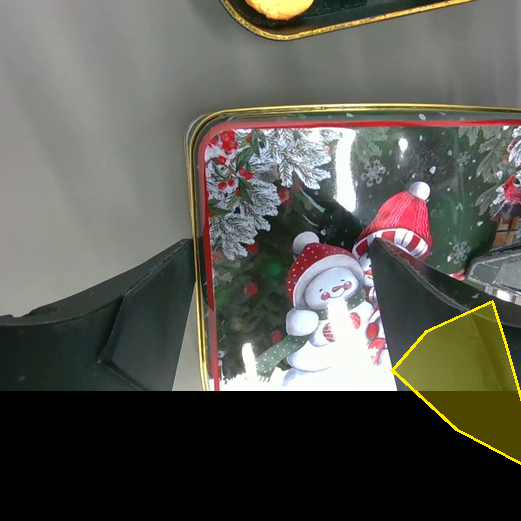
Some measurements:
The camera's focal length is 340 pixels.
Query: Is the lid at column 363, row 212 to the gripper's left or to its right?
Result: Going by the photo, right.
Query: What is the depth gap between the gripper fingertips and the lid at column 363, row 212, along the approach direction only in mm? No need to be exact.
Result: 9 millimeters or so.
